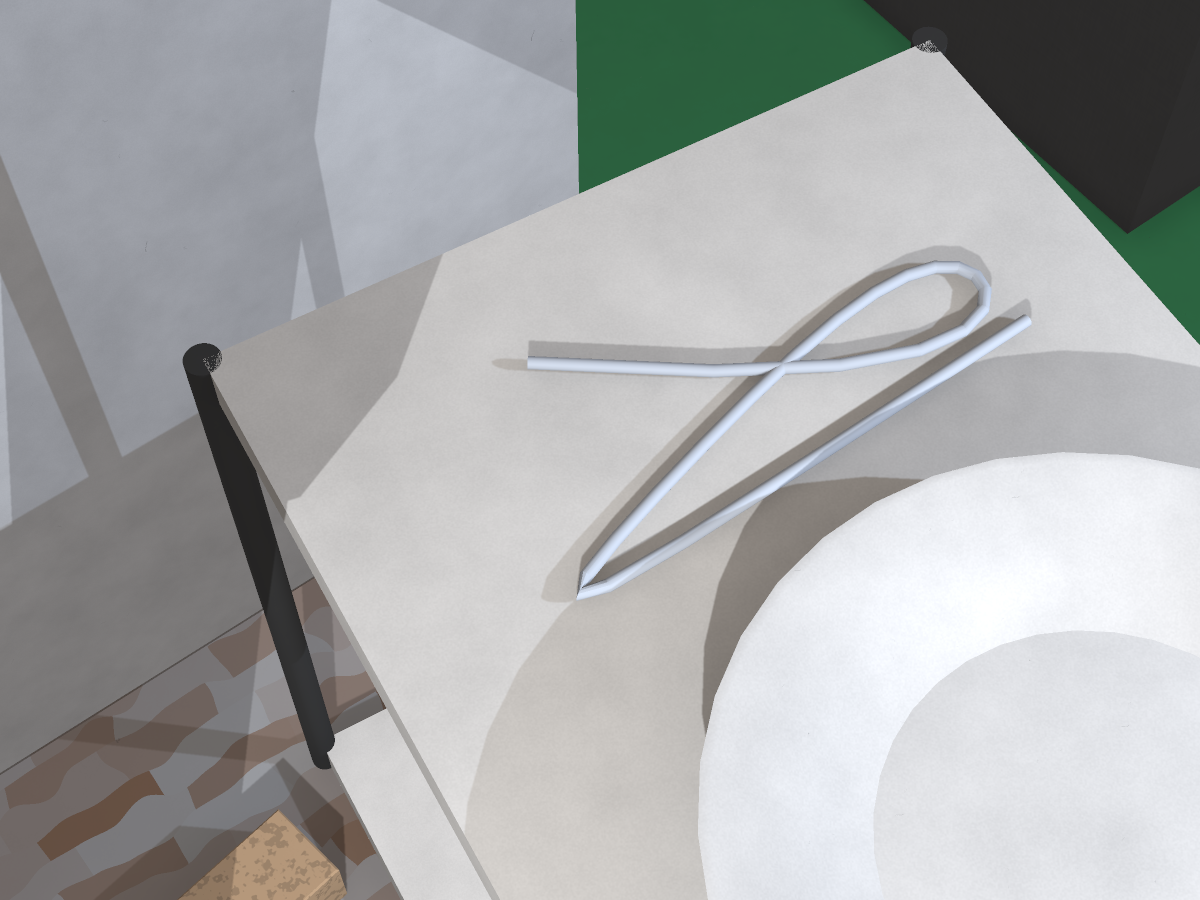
[request] I want to know how far the surface at (851,755) is from the camera.
(1) 43.1 inches
(2) 9.8 inches
(3) 20.5 inches
[reply] (3)
[request] Looking at this photo, what's the depth of the surface at (773,91)?
(1) 89.7 inches
(2) 178.2 inches
(3) 353.9 inches
[reply] (1)
[request] What's the depth to the surface at (72,342)?
(1) 43.3 inches
(2) 21.7 inches
[reply] (1)
[request] What's the camera depth reading for the surface at (331,482)?
(1) 22.6 inches
(2) 11.1 inches
(3) 5.4 inches
[reply] (1)
[request] How far does the surface at (830,261) lie from the point of view of this shot?
(1) 24.3 inches
(2) 11.2 inches
(3) 5.2 inches
[reply] (1)
